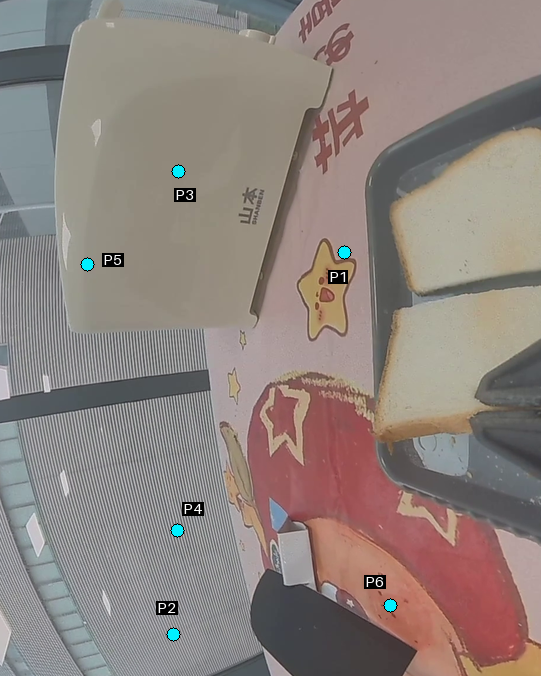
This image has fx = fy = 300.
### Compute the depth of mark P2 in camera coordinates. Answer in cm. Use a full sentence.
Mark P2 is at a depth of 91.0 centimeters.

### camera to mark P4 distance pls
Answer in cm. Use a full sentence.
Mark P4 lies at roughly 102.8 centimeters from the camera.

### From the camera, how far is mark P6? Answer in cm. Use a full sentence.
The camera sees mark P6 at a depth of 13.7 centimeters.

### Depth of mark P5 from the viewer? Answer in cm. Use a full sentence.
In this image, the depth of mark P5 is roughly 20.5 centimeters.

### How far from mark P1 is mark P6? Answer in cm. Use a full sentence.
The distance separating mark P6 and mark P1 is roughly 22.7 centimeters.

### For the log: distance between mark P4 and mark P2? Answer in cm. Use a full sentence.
A string stretched from mark P4 to mark P2 would measure 51.3 centimeters.

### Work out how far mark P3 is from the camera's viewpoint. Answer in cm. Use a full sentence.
The picture puts mark P3 at a depth of 19.2 centimeters.

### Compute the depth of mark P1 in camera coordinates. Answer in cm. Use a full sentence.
The picture puts mark P1 at a depth of 17.9 centimeters.

